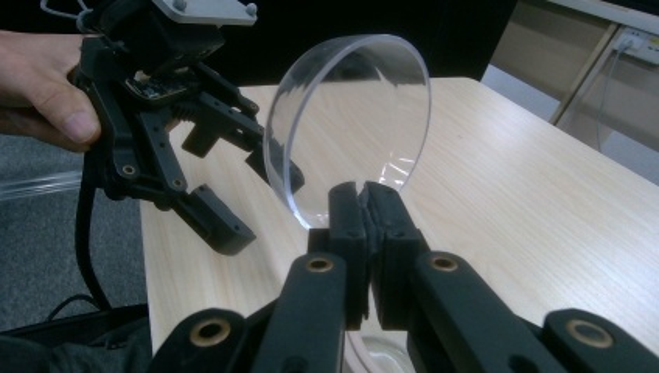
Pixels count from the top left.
Q: how far is the spot at pixel (33, 173) from the spot at pixel (536, 257) in real life
Measure in centimeters. Number only.
A: 146.1
Q: Which is the far one, the spot at pixel (33, 173) or the spot at pixel (519, 302)?
A: spot at pixel (33, 173)
Q: What's the range from the camera to the spot at pixel (246, 108) (centimeters)? Number only.
A: 23.8
Q: Please tell me whether the spot at pixel (123, 157) or the spot at pixel (477, 170) is farther from the camera.
A: spot at pixel (477, 170)
